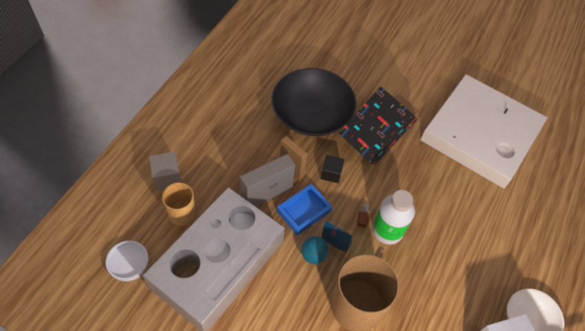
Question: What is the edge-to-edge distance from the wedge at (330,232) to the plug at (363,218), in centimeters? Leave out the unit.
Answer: 3

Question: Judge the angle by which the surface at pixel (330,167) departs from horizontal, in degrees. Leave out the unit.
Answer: 1

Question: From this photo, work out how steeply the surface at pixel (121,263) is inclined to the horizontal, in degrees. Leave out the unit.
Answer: 0

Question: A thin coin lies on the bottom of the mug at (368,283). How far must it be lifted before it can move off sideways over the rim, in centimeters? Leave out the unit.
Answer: 9

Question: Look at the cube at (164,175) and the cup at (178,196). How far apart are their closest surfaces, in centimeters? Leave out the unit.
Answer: 3

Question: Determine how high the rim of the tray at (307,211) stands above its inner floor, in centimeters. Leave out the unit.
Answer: 1

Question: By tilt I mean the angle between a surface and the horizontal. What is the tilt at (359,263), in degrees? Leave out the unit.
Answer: 89

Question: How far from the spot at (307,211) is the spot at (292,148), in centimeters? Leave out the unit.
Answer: 11

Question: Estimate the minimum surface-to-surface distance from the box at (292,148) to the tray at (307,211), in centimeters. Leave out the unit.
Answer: 2

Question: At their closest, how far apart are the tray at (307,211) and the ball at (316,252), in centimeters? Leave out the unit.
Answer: 2

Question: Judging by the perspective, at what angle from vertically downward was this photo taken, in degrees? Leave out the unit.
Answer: 32

